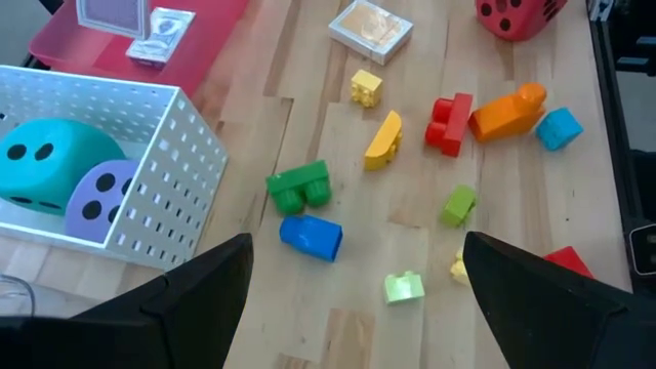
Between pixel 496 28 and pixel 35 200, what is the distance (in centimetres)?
55.0

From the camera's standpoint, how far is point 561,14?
0.44m

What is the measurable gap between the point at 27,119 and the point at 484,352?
566 mm

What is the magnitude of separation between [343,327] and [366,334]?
2.2cm

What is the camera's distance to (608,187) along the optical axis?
13.53 inches

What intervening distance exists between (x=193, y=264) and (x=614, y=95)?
49.2cm

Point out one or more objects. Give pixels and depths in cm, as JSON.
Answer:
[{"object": "blue brick", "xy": [310, 237], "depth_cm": 31.3}, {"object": "green brick", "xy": [299, 187], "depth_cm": 33.9}]

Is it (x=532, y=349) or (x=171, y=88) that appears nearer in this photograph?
(x=532, y=349)

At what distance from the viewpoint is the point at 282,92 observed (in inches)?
16.57

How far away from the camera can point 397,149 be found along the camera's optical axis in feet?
1.21

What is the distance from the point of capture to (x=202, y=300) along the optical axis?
0.240ft

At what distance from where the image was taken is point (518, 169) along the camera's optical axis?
35.9 centimetres

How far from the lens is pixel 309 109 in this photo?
408mm

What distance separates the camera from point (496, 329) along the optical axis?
89 millimetres

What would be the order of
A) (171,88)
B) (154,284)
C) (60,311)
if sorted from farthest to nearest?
(60,311) → (171,88) → (154,284)

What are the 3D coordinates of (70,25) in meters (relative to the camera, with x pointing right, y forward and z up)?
(-0.348, 0.439, 0.217)

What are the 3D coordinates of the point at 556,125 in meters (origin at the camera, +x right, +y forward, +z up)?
(0.236, 0.345, 0.065)

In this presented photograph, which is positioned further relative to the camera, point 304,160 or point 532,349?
point 304,160
